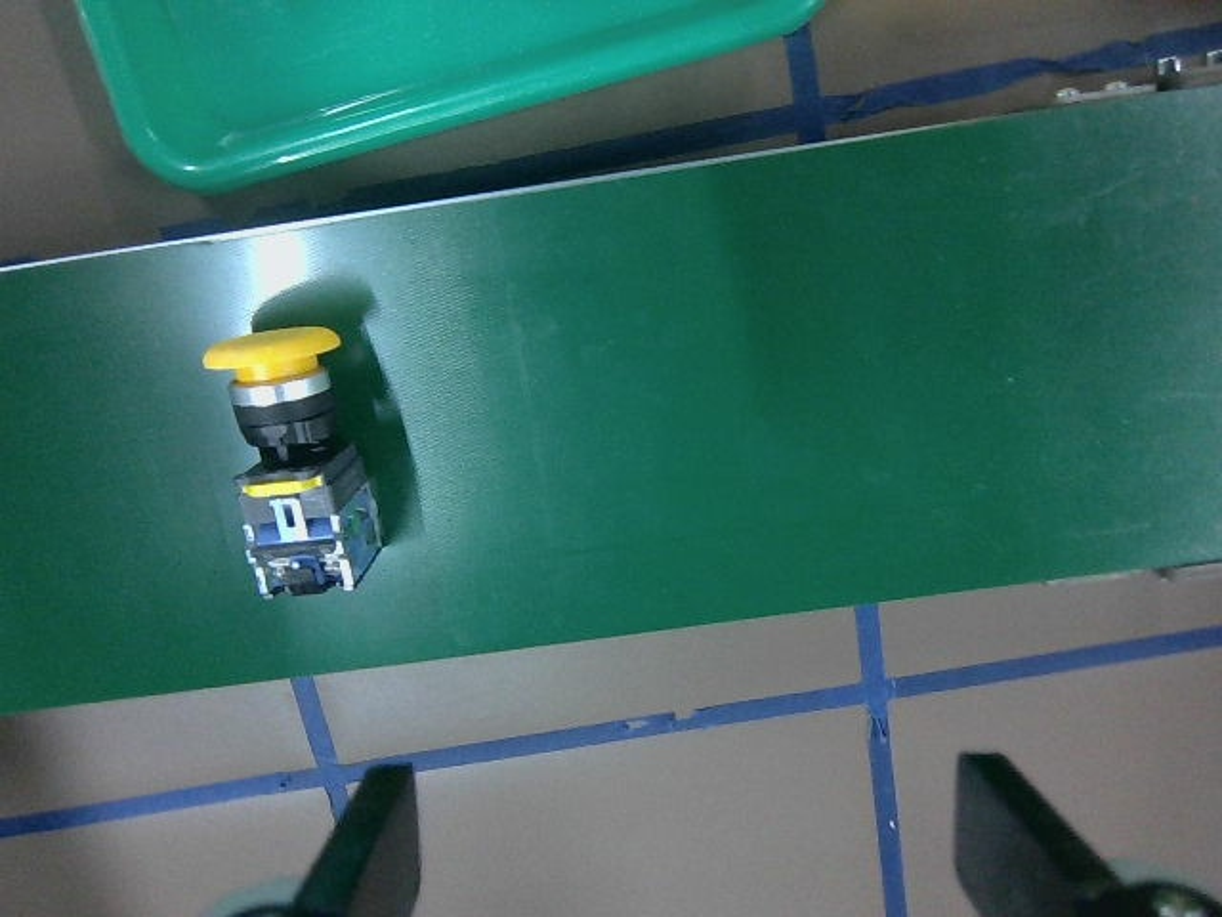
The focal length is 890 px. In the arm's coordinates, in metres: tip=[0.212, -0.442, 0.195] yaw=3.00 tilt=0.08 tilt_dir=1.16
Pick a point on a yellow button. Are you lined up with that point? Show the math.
Yellow button: pixel (277, 354)
Where the gripper would land: (660, 553)
Offset right in the picture ≈ -0.110 m
Offset up in the picture ≈ 0.070 m
Picture right, in the arm's axes = (cos(yaw), sin(yaw)) = (cos(3.00), sin(3.00)) = (-0.990, 0.141)
Picture up, in the arm's axes = (-sin(yaw), cos(yaw)) = (-0.141, -0.990)
Move = offset right · picture right + offset up · picture up = -0.110 · (-0.990, 0.141) + 0.070 · (-0.141, -0.990) = (0.099, -0.085) m
New position = tip + move = (0.212, -0.442) + (0.099, -0.085) = (0.311, -0.527) m
Distance to move = √(0.099² + (-0.085)²) = 0.130 m
Lined up (within 0.02 m)? 0.130 ≥ 0.02, so no
